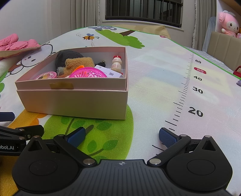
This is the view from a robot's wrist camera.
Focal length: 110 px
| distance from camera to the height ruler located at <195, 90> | 23.6 cm |
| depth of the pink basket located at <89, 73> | 17.5 cm |
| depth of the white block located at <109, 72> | 20.3 cm |
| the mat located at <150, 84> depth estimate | 24.6 cm |
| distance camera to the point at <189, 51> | 49.0 cm |
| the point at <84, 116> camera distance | 16.2 cm |
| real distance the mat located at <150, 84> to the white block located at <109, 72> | 9.8 cm |
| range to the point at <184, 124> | 15.5 cm |
